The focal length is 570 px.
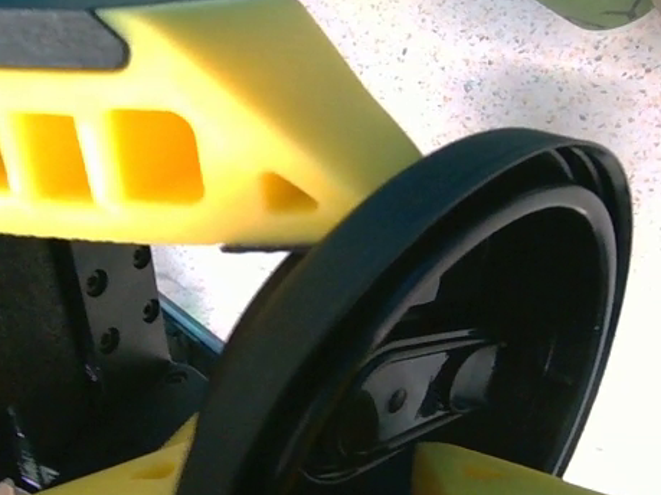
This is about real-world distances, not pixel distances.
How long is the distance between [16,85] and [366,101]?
4.2cm

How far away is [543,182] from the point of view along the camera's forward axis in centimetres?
7.4

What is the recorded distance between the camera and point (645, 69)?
1.076ft

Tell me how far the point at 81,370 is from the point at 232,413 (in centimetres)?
9.2

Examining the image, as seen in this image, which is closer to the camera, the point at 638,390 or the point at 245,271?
the point at 638,390

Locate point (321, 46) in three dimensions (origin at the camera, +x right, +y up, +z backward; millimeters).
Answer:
(-1, 27, -75)

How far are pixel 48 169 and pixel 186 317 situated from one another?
54.8 centimetres

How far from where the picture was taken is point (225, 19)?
64 mm

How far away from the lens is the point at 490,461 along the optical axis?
81 mm

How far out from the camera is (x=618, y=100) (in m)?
0.34

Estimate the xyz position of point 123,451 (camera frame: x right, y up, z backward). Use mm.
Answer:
(-49, -48, -130)

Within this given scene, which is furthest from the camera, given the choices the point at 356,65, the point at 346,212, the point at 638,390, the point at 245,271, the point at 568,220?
the point at 245,271

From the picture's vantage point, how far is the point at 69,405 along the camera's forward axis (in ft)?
0.42

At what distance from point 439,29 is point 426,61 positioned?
23mm

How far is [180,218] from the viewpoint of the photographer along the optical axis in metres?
0.07

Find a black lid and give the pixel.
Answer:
[419, 343]

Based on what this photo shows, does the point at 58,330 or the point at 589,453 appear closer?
the point at 58,330

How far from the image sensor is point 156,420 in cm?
13.8
